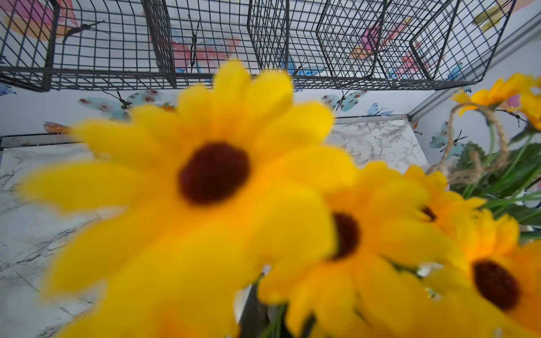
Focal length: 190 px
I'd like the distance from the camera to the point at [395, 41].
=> 0.407m
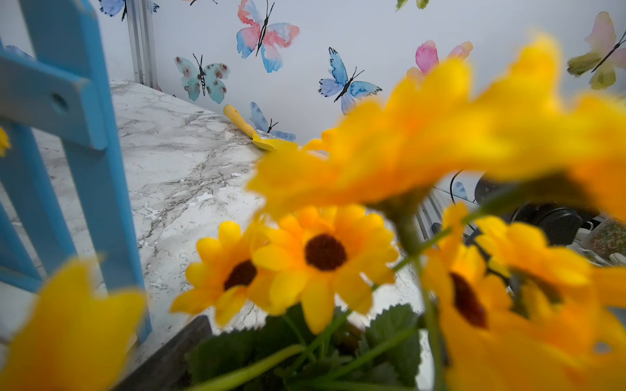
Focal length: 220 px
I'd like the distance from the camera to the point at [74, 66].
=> 0.065m
